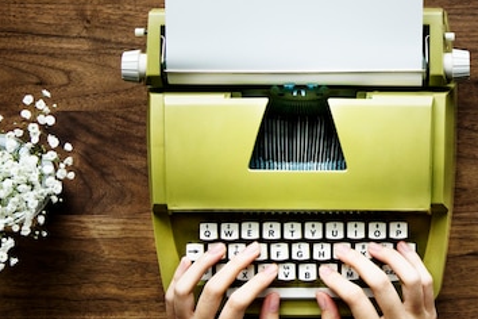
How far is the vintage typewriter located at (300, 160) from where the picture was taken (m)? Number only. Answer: 1.08
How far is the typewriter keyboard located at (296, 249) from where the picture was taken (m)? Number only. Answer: 1.06
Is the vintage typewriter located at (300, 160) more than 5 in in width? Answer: yes
